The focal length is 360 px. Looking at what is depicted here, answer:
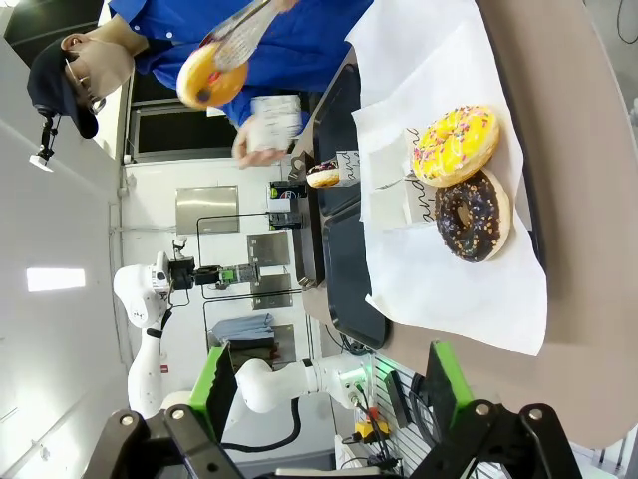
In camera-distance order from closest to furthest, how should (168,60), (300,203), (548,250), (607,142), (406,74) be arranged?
(607,142) → (548,250) → (406,74) → (168,60) → (300,203)

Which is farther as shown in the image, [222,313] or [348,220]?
[222,313]

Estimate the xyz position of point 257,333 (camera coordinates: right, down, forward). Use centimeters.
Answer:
(-52.0, 77.0, 329.7)

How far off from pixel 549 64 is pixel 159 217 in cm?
346.0

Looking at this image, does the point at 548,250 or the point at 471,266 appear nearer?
the point at 548,250

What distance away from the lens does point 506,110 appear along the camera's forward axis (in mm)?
262

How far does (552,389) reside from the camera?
0.25 m

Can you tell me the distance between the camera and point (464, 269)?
1.127ft

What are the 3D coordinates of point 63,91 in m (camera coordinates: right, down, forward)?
(-0.464, -0.295, 0.514)

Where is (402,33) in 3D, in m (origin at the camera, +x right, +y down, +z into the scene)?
(0.116, -0.286, 0.410)

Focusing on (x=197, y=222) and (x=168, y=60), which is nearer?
(x=168, y=60)

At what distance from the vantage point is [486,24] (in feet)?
0.91

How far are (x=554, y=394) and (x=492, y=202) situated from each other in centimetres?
17.9

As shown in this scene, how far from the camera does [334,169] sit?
2.092 feet

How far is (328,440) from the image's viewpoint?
316.4 cm

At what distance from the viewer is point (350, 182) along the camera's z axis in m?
0.64

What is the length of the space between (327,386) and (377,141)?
0.75m

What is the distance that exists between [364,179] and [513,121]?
27.1 cm

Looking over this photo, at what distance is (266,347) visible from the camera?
129.98 inches

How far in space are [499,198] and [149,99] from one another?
400.1 cm

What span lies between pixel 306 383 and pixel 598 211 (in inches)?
37.54

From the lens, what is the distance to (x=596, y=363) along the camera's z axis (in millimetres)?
210

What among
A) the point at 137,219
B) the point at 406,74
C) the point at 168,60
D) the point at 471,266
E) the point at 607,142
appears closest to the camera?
the point at 607,142
